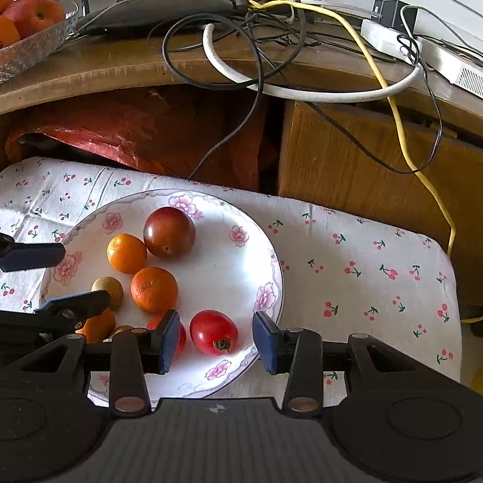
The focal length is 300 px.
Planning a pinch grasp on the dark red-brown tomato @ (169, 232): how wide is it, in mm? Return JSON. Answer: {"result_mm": 42}
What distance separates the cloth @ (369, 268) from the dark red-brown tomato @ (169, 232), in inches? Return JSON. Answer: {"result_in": 6.7}
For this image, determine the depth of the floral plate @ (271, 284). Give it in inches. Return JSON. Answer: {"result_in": 8.0}
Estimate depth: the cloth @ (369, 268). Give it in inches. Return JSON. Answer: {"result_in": 9.2}
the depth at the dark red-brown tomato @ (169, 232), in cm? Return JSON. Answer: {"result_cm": 22.3}
